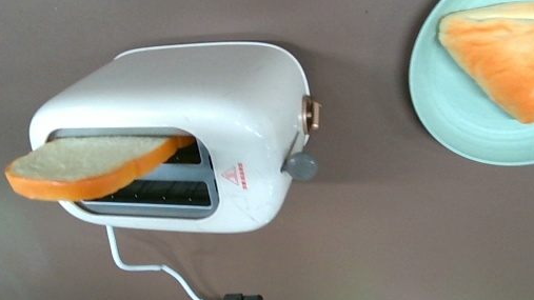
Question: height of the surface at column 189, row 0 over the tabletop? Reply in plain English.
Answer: It's 0.0 cm up.

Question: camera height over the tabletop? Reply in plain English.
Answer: The camera is at 41.6 cm.

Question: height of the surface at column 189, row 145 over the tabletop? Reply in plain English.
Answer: It's 14.0 cm up.

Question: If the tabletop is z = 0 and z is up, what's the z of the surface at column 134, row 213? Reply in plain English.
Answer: Its height is 15.6 cm.

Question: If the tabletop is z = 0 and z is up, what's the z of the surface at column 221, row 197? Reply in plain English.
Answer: It's 16.2 cm up.

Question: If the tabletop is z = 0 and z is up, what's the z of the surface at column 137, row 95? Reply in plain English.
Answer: It's 14.5 cm up.

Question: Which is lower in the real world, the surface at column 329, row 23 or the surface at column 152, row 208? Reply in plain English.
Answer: It's the surface at column 329, row 23.

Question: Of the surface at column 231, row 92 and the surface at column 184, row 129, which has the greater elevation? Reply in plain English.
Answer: It's the surface at column 184, row 129.

